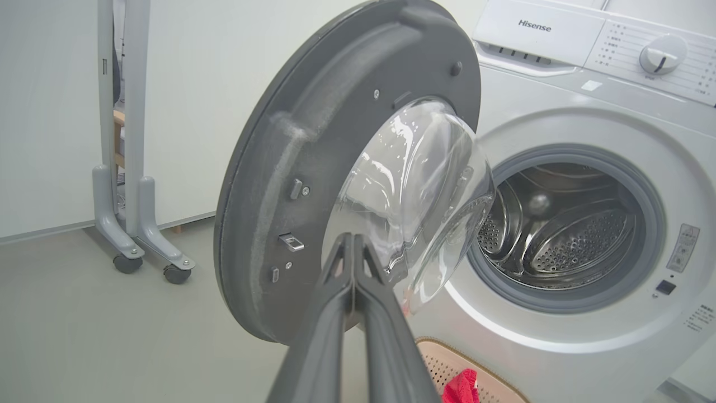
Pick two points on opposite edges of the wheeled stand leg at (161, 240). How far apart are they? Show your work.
Real size: about 27.0 cm
Opposite edges: (138, 194), (182, 282)
Apparent size = sqrt((182 - 138)^2 + (282 - 194)^2) = 98 px
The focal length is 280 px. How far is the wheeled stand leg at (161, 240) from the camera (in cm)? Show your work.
Depth = focal length * real size / apparent size = 280 * 27.0 / 98 = 77.1 cm
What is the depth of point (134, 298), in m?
0.64
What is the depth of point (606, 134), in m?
0.43
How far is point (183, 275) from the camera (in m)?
0.72
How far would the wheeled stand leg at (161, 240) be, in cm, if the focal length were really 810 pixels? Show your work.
Depth = focal length * real size / apparent size = 810 * 27.0 / 98 = 223.2 cm
